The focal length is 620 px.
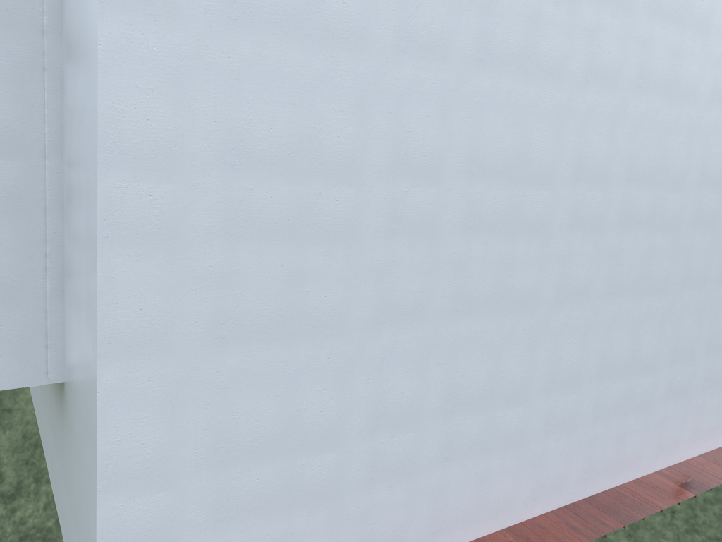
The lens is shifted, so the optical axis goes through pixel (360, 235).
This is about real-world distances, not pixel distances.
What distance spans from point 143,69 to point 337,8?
2.05ft

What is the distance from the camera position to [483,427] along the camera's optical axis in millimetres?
2596

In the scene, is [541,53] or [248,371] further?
[541,53]

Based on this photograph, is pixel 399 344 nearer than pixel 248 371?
No

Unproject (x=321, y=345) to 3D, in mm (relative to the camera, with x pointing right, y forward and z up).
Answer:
(-134, 2103, -368)

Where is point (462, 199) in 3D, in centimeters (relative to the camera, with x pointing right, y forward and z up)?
(38, 232, 14)

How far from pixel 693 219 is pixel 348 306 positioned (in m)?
2.02

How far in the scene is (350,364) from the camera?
2181 millimetres

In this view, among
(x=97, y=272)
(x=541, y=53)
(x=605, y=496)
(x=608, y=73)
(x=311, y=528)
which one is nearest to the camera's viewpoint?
(x=97, y=272)

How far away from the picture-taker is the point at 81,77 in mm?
1827

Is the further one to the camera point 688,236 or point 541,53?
point 688,236

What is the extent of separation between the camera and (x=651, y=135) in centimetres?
285

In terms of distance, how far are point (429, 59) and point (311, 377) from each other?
1.15 m

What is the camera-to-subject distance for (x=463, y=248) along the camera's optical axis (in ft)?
7.76

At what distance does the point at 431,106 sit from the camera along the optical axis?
2172 millimetres

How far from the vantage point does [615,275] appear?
289 centimetres

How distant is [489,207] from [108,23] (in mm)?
1462

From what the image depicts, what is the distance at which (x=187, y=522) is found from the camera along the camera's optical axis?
195 centimetres

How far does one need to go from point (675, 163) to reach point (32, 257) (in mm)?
2817

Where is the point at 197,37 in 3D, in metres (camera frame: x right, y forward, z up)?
(-0.45, 1.71, 0.54)

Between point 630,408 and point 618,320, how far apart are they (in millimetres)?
524

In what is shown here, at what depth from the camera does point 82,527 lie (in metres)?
2.05

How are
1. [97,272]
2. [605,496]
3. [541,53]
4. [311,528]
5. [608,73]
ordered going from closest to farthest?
[97,272] → [311,528] → [541,53] → [608,73] → [605,496]
